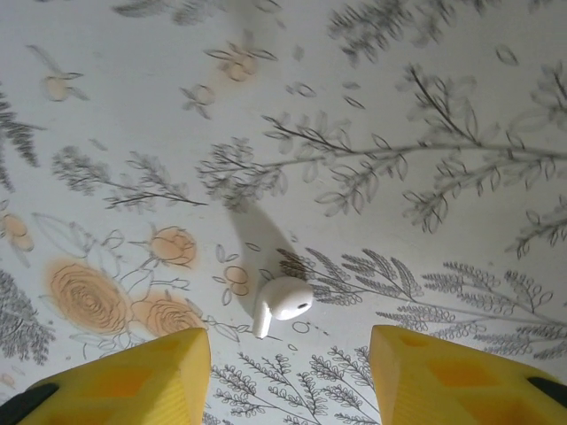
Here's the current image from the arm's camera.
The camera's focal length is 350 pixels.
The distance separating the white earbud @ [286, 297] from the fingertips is one inch.
